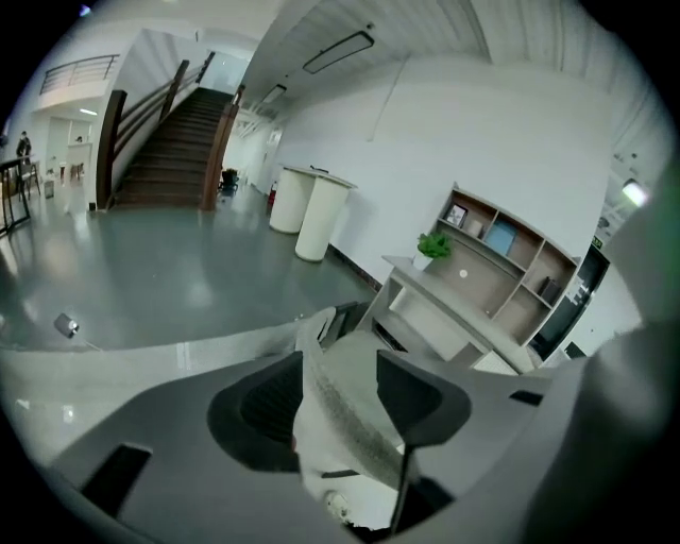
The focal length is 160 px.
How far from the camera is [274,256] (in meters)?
1.296

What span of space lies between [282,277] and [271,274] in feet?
0.256

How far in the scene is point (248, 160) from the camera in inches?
168.97

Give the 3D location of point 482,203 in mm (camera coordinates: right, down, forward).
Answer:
(844, -416, 713)

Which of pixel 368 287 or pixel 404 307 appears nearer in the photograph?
pixel 404 307

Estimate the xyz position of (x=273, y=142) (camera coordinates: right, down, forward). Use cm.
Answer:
(-172.9, -341.9, 330.8)

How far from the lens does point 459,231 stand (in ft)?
2.732

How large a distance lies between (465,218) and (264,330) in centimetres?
137.6

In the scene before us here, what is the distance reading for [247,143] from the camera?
3919 mm

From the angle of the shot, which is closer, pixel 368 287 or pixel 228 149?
pixel 368 287

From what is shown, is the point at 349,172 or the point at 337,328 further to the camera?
the point at 349,172

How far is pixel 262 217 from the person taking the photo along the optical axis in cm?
208.5

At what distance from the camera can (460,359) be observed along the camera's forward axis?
764 millimetres

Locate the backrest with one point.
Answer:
(338,425)

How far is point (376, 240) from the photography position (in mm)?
1410

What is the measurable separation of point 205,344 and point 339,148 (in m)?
2.261

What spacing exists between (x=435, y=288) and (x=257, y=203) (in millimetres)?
3179

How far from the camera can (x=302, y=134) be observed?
91.15 inches
